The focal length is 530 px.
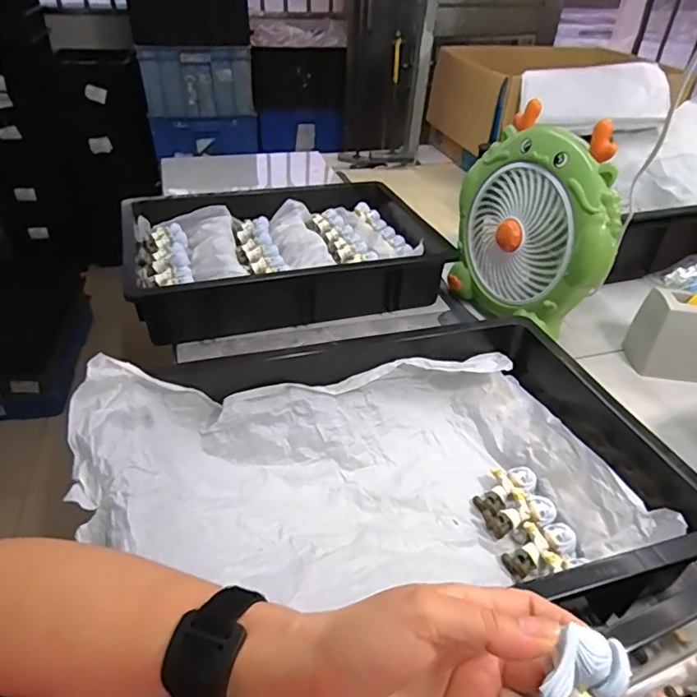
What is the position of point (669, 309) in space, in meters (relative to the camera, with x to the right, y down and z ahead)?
(0.368, -0.045, 0.605)

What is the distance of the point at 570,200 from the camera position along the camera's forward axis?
587mm

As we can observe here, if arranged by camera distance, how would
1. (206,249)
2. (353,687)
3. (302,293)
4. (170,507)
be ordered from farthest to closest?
1. (206,249)
2. (302,293)
3. (170,507)
4. (353,687)

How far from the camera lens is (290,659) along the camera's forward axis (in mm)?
224

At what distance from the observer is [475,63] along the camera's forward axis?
1.251 m

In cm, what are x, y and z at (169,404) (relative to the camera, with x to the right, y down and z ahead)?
(-16.4, 5.2, 48.3)

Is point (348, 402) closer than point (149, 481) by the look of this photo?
No

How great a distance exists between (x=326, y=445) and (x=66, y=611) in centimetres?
27.1

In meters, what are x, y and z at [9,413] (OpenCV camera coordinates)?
(-1.043, 0.198, 1.624)

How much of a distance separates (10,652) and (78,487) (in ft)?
0.431

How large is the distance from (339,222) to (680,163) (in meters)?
0.608

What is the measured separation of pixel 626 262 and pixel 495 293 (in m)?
0.255

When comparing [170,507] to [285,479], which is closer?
[170,507]

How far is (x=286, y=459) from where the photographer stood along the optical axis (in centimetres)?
49.5

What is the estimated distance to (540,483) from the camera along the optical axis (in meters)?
0.476

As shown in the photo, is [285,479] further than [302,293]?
No

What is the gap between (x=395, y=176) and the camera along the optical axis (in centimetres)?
123.2

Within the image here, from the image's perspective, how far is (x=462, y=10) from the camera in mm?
2028

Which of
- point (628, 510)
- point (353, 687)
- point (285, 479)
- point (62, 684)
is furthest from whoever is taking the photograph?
point (285, 479)

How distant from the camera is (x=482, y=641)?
21.5cm

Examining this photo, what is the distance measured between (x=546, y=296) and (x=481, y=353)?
4.82 inches

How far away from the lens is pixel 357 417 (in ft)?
1.702

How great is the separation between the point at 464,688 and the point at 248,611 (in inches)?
4.05
